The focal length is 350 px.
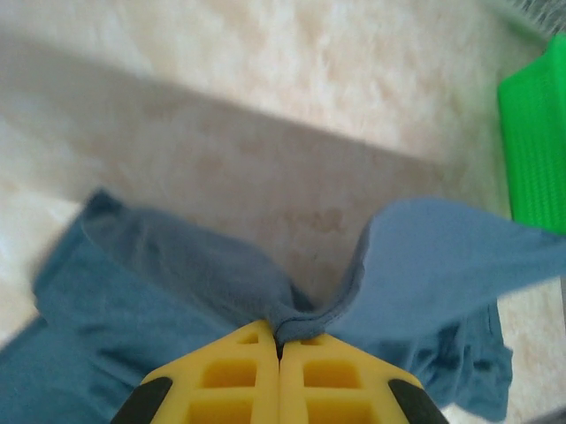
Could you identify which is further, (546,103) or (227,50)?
(546,103)

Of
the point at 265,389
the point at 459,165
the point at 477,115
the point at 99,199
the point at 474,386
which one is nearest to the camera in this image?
the point at 265,389

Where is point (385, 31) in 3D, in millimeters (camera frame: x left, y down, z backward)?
(-142, -241, -453)

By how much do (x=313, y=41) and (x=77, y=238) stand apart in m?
0.309

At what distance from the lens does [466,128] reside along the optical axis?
536mm

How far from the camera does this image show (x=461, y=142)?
522 millimetres

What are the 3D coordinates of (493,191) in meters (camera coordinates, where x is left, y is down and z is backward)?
(-0.351, -0.038, -0.559)

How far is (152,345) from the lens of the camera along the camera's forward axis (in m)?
0.250

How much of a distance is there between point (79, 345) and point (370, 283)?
20.0cm

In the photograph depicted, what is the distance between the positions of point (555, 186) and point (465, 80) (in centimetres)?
21.1

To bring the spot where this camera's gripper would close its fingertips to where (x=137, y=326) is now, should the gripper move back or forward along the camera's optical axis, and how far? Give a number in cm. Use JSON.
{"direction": "forward", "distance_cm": 15.2}

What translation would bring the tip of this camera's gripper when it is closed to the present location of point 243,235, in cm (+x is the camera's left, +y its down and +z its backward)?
(3.0, -1.6, -21.3)

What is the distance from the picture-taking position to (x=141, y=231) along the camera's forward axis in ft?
0.811

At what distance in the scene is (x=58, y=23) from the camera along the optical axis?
9.73 inches

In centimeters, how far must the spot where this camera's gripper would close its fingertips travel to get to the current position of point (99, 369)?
19.3

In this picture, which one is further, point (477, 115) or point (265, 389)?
point (477, 115)

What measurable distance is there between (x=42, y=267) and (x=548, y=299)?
2.512 ft

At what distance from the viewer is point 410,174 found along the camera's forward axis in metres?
0.446

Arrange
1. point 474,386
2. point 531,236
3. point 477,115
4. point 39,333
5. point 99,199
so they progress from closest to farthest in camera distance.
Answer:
point 39,333
point 99,199
point 531,236
point 474,386
point 477,115

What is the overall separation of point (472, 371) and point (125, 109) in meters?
0.485

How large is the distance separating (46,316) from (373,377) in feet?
0.747

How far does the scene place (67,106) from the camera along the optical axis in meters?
0.244

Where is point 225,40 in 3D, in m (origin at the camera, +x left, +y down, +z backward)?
(0.048, -0.162, -0.321)

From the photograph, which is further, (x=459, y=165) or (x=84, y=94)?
(x=459, y=165)

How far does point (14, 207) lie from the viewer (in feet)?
0.727

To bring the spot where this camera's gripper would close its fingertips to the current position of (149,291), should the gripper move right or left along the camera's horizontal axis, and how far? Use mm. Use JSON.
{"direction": "left", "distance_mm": 92}

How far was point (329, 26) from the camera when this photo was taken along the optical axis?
0.397 metres
